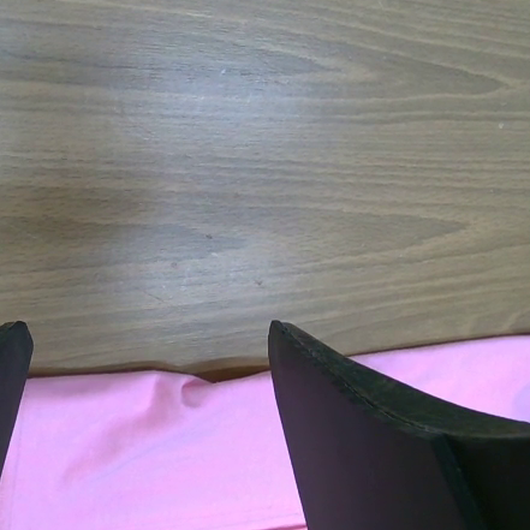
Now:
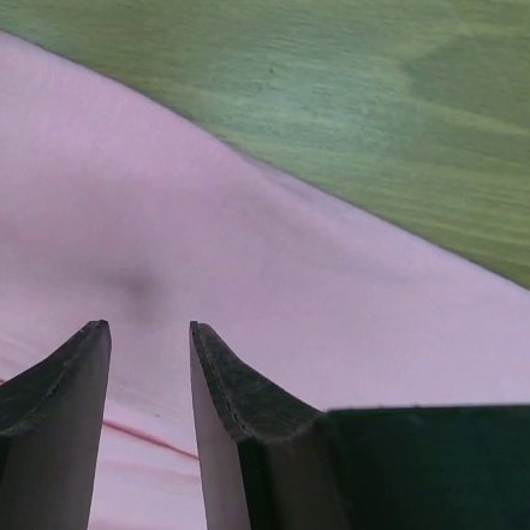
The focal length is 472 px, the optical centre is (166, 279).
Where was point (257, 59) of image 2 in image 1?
out of view
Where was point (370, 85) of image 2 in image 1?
out of view
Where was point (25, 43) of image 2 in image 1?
out of view
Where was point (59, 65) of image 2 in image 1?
out of view
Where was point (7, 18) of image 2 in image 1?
out of view
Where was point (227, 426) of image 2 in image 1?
on the gripper
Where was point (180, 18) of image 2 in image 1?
out of view
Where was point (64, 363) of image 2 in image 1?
on the gripper
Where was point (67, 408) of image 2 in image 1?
on the gripper
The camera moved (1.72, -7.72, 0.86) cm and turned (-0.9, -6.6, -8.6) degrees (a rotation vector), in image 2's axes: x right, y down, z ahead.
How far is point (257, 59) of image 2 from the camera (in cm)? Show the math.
Same point in image 1: out of view, so can't triangulate
Estimated depth: about 15.0 cm
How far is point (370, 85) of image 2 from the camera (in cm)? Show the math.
Same point in image 1: out of view, so can't triangulate
Estimated depth: about 15.7 cm
